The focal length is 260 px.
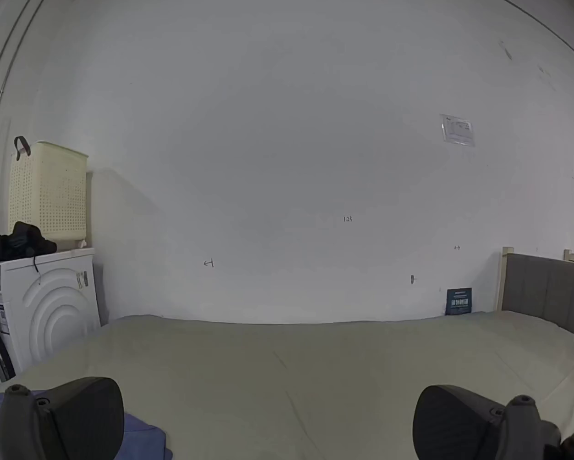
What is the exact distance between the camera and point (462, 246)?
1174 millimetres

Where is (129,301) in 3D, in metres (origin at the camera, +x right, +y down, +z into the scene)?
(-0.824, 0.357, 1.163)

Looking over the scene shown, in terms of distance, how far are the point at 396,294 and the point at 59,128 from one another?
222.3 cm

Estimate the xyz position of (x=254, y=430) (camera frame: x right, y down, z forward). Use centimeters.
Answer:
(-6.0, 39.5, 40.7)

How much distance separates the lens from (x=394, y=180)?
1.179 meters

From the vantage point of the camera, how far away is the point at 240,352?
775mm

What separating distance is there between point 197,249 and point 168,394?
746mm

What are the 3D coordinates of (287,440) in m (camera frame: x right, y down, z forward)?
(0.007, 0.394, 0.382)

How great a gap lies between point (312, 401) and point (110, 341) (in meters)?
0.760

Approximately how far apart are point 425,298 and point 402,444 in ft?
3.119

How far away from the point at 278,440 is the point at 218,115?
4.228ft

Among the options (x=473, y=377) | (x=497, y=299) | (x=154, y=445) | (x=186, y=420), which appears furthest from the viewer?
(x=497, y=299)

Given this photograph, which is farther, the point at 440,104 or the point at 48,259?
the point at 440,104

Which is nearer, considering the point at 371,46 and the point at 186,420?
the point at 186,420

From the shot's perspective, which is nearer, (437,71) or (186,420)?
(186,420)

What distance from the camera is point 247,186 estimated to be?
3.848ft

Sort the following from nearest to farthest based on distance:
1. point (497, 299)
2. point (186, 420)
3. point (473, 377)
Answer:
point (186, 420)
point (473, 377)
point (497, 299)

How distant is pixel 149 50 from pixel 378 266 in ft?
5.748

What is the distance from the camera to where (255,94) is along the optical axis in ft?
3.871

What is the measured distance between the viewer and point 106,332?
2.730 feet

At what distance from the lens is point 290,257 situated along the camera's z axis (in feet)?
3.832

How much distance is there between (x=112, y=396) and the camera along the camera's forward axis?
0.066 m

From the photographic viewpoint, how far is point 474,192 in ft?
3.872
